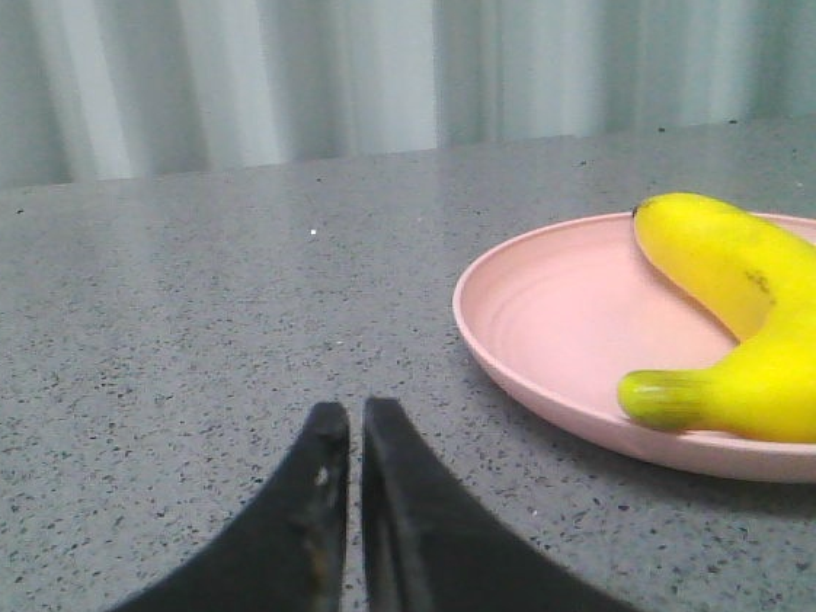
(1) To get to the banana at pixel (744, 266), must the plate at pixel (562, 310) move right or left in the picture?
1. right 2. left
Solution: 1
(2) Suppose the gripper extends 40 cm forward. Do the fingertips end up short of the point level with the plate at pixel (562, 310)?
1. Yes 2. No
Solution: 2
